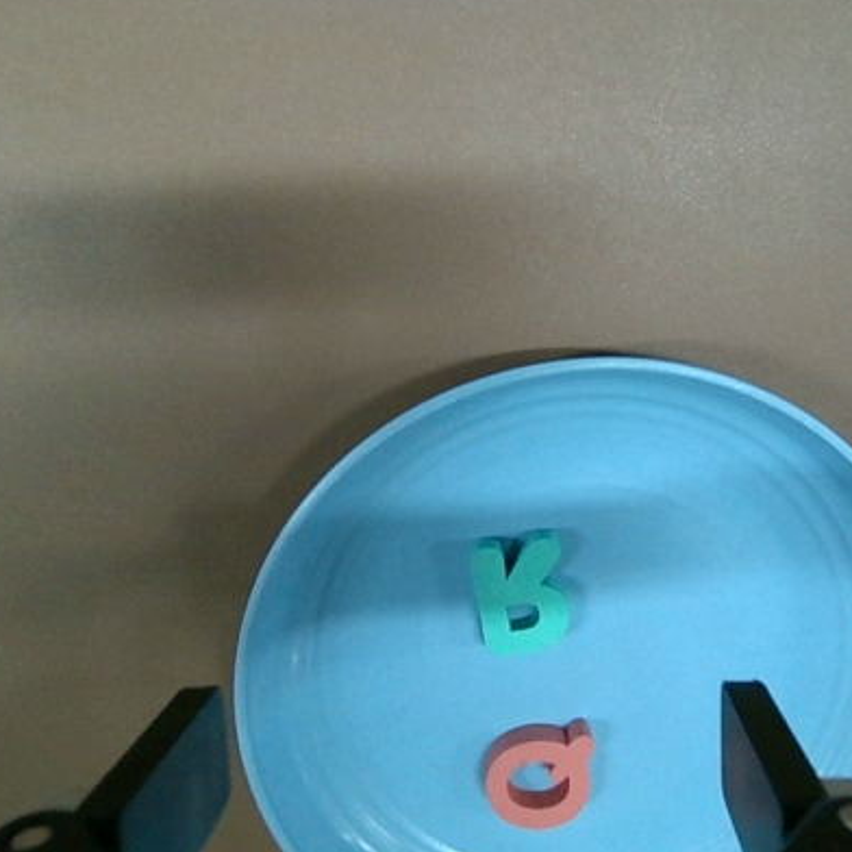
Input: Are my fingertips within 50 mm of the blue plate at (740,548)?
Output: nope
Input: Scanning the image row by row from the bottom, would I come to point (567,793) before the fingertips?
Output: yep
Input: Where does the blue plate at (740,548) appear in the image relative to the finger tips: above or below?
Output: above
